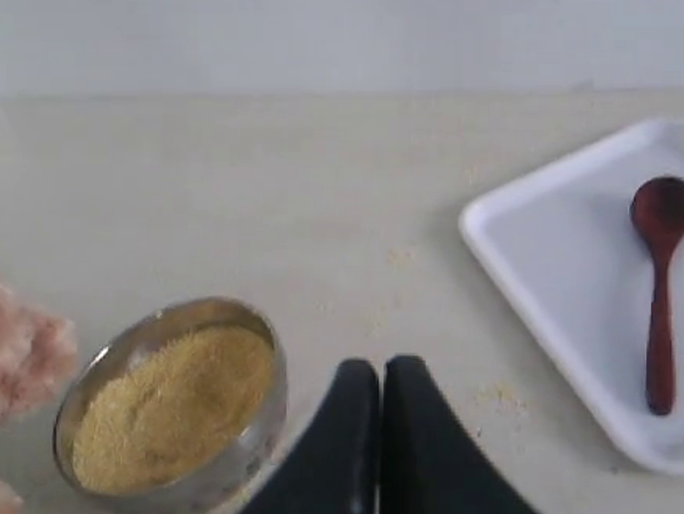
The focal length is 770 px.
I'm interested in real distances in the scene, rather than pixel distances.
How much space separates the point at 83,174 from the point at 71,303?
204 mm

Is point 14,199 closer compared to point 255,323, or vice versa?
point 255,323

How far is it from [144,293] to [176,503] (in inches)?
9.86

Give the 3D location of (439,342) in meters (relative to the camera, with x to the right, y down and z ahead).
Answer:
(0.064, 0.056, 0.508)

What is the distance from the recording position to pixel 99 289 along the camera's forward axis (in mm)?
668

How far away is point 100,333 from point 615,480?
0.400m

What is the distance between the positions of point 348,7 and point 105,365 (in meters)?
0.383

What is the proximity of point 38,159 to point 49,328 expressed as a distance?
48.2 cm

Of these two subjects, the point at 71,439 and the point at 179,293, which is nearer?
the point at 71,439

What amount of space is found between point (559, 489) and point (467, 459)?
353mm

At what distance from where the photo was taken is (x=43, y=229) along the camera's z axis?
30.05 inches

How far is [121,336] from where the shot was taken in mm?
502

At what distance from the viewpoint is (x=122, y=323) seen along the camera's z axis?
62.3 cm

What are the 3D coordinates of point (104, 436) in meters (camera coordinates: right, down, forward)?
(-0.140, 0.105, 0.476)

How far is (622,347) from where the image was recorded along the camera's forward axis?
45.8 cm

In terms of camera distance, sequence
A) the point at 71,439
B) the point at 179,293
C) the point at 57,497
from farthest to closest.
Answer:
the point at 179,293 → the point at 57,497 → the point at 71,439

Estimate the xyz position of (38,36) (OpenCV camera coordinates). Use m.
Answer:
(-0.346, -0.252, 0.895)

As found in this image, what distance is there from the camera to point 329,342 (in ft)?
1.768

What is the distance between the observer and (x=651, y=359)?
434 millimetres

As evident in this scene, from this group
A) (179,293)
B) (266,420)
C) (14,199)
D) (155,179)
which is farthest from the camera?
(14,199)

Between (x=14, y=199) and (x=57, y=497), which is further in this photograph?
(x=14, y=199)

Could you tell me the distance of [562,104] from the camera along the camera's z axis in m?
0.652

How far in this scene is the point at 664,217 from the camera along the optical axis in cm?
50.1
